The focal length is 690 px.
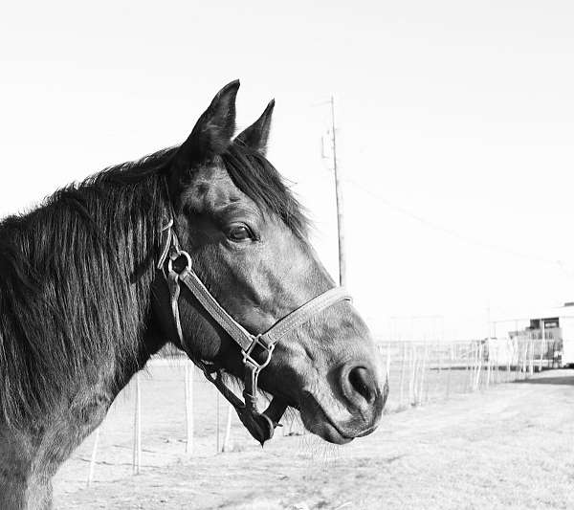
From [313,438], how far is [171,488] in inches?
273

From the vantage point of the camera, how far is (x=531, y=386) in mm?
26375

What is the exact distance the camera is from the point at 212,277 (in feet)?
7.54

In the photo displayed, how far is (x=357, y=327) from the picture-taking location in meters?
2.28

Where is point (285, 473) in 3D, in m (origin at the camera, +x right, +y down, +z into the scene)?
(-0.02, 3.12, 9.87)

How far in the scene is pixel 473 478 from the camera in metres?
9.11

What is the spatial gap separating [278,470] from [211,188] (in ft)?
27.8

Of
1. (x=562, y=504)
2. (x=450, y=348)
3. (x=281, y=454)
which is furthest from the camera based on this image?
(x=450, y=348)

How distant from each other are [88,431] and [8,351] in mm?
373

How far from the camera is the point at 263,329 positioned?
226cm

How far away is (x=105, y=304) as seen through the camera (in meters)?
2.25

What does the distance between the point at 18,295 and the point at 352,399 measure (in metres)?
1.10

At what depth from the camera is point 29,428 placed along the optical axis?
2.13 meters

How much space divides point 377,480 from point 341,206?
975cm

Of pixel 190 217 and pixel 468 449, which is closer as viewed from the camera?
pixel 190 217

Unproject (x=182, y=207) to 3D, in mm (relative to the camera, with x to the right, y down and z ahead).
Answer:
(-356, -163, 2344)

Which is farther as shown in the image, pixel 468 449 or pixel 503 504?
pixel 468 449

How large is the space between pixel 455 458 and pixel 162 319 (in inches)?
369

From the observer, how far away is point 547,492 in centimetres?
825

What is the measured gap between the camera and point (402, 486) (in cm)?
872

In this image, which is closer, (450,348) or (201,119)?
(201,119)

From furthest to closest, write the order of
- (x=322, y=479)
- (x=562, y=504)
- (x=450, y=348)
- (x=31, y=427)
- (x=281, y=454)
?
(x=450, y=348) > (x=281, y=454) > (x=322, y=479) > (x=562, y=504) > (x=31, y=427)

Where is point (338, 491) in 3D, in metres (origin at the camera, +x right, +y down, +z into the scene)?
(0.63, 2.91, 8.50)
